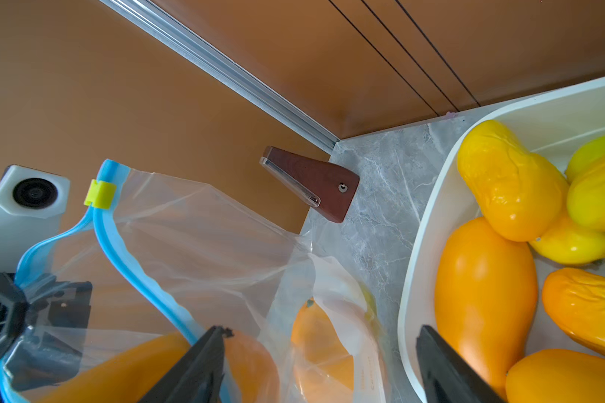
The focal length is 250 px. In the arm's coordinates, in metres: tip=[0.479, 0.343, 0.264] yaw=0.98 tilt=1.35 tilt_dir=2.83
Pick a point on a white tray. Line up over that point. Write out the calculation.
White tray: at (559, 119)
Going straight down, the gripper lands at: (518, 392)
Error right in the picture ≈ 0.123 m
Error up in the picture ≈ 0.179 m
Picture right, in the arm's axes = (cos(yaw), sin(yaw)) = (cos(0.98), sin(0.98)) = (0.557, 0.830)
Picture up, in the arm's axes = (-sin(yaw), cos(yaw)) = (-0.830, 0.557)
Move = error right × picture right + error up × picture up = 0.123 × (0.557, 0.830) + 0.179 × (-0.830, 0.557) = (-0.080, 0.202) m
Goal = tip + move = (0.479, 0.343) + (-0.080, 0.202) = (0.399, 0.545) m
Distance to move = √((-0.080)² + 0.202²) = 0.217 m
Lined up before moving (within 0.02 m)? 0.217 ≥ 0.02, so no
